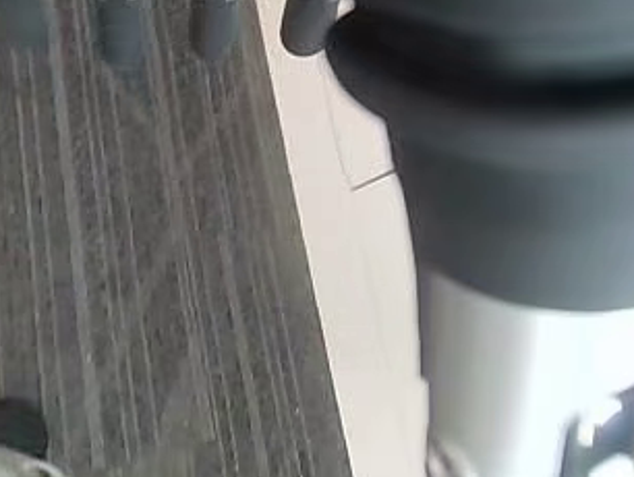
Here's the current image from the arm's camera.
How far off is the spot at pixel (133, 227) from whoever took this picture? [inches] 25.3 inches
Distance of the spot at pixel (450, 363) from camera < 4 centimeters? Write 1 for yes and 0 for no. 0
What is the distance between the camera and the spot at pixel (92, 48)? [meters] 0.659 meters
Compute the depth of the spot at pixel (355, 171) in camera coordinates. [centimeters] 67.1 centimeters
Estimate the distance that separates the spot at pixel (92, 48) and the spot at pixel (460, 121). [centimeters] 68.7 centimeters
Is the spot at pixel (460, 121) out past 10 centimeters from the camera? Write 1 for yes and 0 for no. 0
